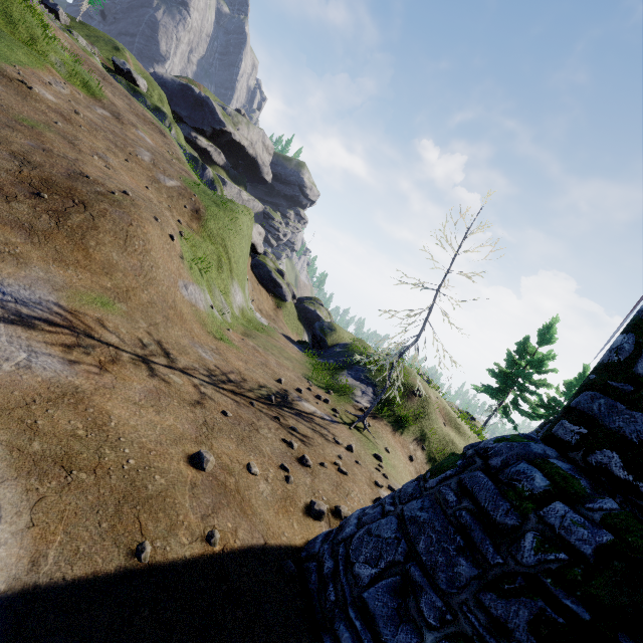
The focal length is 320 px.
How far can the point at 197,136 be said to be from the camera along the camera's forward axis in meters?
57.1

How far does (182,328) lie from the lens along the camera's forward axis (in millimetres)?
10016

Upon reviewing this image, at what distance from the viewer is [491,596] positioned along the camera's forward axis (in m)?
2.95

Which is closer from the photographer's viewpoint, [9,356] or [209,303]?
[9,356]

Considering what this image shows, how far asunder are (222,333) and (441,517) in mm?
10957

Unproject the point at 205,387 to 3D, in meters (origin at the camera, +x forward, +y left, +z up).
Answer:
(7.33, 2.64, -1.50)

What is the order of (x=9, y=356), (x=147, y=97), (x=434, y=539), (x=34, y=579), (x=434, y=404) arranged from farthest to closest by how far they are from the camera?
(x=147, y=97) > (x=434, y=404) > (x=9, y=356) > (x=434, y=539) > (x=34, y=579)

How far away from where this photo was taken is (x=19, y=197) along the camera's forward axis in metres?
8.30

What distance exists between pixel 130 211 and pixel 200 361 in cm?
613

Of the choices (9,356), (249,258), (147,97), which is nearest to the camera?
(9,356)

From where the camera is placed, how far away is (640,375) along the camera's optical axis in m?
3.57

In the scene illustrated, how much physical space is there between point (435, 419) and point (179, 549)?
586 inches

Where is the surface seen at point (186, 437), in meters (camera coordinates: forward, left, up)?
(5.09, 2.14, -1.84)

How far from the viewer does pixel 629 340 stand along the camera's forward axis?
379cm

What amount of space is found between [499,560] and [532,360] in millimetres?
27793

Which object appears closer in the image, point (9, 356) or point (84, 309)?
point (9, 356)

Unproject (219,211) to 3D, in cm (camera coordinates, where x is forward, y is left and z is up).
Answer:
(2088, 662, 714)

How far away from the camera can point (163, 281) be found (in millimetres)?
10711

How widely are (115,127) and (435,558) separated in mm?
26052

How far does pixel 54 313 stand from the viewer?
6023mm

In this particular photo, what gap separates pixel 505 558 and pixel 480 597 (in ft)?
1.38

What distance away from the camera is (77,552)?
2725 millimetres

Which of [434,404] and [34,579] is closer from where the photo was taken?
[34,579]
